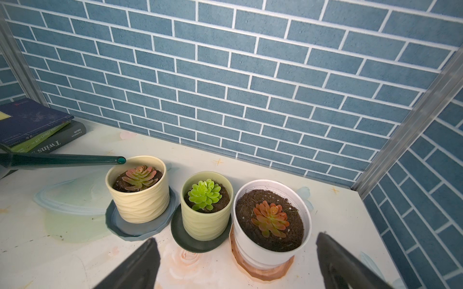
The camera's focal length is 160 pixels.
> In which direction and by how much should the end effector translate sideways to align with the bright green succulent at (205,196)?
Left: 2.3 in
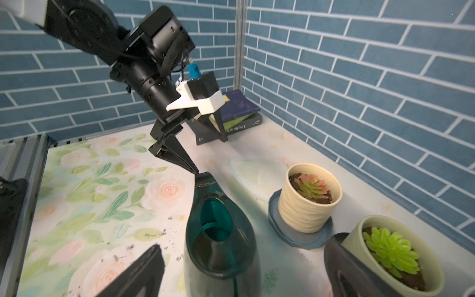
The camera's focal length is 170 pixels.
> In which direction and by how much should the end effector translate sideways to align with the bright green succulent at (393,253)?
Right: 8.7 in
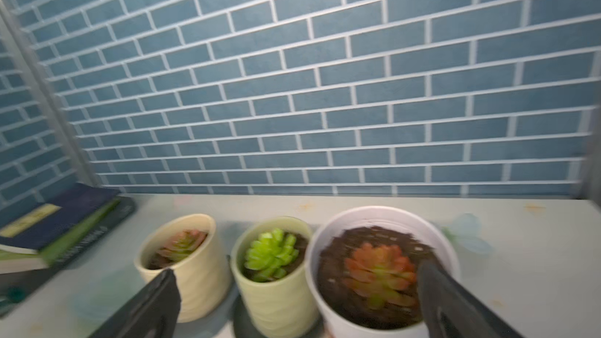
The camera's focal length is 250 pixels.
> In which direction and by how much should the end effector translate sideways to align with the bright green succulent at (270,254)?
Left: 1.1 in
